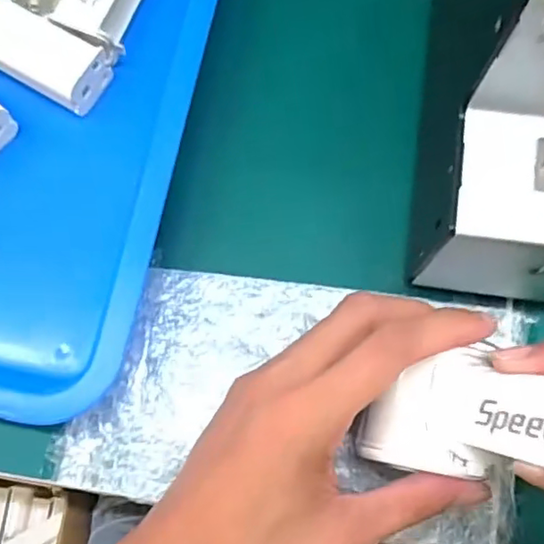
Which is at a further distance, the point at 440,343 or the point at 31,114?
the point at 31,114

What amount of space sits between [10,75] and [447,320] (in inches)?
10.66

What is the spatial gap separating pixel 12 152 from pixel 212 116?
0.115 m

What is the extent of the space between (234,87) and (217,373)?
0.175 m

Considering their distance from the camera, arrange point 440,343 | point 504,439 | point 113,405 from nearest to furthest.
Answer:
1. point 504,439
2. point 440,343
3. point 113,405

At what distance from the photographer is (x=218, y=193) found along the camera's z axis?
13.48 inches

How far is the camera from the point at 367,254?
334mm

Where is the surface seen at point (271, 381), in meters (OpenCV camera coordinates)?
(0.000, 0.045, 0.241)

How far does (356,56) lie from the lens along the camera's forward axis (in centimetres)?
37.1

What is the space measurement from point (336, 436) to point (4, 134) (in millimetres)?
243

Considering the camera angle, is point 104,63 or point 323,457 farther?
point 104,63

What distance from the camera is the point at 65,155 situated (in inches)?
13.92

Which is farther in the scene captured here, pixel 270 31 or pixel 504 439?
pixel 270 31

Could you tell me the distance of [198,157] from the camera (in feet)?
1.136

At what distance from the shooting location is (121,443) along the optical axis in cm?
28.3

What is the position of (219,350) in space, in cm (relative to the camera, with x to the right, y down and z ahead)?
(-2.7, 4.1, 29.9)

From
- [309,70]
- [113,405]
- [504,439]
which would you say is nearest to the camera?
[504,439]

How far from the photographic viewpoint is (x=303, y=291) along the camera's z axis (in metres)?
0.310

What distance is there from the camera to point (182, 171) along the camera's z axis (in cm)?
34.0

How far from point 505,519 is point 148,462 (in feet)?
0.576

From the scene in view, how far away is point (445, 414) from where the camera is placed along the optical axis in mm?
238

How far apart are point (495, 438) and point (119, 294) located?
0.172m

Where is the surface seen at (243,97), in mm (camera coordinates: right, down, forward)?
(-18, -103, 365)
